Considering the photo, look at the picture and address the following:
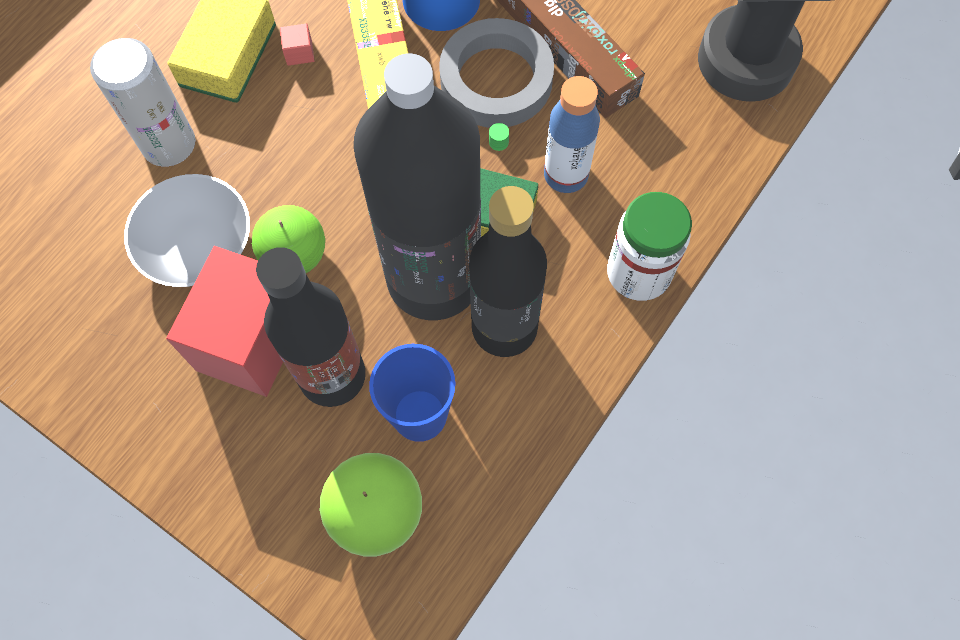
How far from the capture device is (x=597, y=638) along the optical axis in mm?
1640

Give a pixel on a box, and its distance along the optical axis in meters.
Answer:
(227, 324), 0.765 meters

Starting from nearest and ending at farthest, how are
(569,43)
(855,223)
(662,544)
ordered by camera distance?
1. (569,43)
2. (662,544)
3. (855,223)

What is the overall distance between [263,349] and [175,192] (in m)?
0.204

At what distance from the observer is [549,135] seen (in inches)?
33.05

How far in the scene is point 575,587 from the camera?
1.671 m

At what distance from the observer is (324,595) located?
0.772 metres

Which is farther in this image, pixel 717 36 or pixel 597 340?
pixel 717 36

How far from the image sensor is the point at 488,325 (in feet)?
2.562

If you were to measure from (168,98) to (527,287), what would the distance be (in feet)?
1.253

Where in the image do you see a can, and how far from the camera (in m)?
[143,101], 0.816 m

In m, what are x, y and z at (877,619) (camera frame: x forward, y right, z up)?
(1.649, 0.693, -0.522)

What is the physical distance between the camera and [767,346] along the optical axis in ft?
6.003

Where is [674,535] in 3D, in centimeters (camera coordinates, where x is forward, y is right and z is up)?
(170.2, 35.0, -38.8)

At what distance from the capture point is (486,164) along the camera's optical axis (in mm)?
915

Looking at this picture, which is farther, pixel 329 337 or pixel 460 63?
pixel 460 63

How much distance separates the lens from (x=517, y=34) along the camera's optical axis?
94.0 cm

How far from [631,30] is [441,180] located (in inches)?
16.98

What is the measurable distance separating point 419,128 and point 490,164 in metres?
0.314
